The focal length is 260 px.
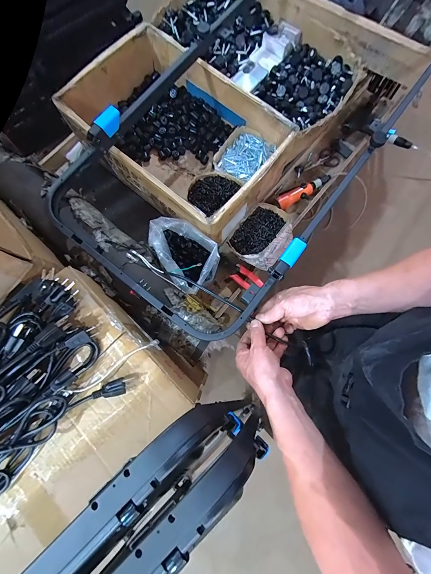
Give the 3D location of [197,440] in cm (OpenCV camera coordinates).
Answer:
(-2.5, 21.3, 36.4)

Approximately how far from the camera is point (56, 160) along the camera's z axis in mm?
860

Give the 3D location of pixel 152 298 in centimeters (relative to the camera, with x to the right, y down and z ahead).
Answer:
(-12.1, 2.2, 51.1)

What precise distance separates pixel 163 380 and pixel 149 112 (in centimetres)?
76.7

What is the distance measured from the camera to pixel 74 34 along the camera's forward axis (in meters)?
1.502

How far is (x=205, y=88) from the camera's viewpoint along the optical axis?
2.496 feet

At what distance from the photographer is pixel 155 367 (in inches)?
17.54

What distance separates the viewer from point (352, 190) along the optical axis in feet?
4.941

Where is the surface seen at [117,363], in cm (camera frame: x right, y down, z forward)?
(-16.4, 13.0, 44.5)

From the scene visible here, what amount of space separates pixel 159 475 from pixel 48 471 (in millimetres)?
229

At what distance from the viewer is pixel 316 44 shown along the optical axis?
82.5 centimetres

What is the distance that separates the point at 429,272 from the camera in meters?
0.389

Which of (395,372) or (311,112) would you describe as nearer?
(395,372)

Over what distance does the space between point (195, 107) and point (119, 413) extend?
843mm

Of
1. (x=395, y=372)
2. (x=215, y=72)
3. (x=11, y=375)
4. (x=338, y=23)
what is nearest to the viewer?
(x=395, y=372)

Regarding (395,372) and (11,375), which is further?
(11,375)

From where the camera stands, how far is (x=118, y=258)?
56.4cm

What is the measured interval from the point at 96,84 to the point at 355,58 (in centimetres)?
72.6

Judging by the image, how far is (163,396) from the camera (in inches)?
17.30

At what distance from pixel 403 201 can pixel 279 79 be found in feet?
3.875

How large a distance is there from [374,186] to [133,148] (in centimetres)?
130.3

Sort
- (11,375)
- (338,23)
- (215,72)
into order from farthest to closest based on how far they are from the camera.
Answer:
(338,23), (215,72), (11,375)

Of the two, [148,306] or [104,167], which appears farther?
[104,167]
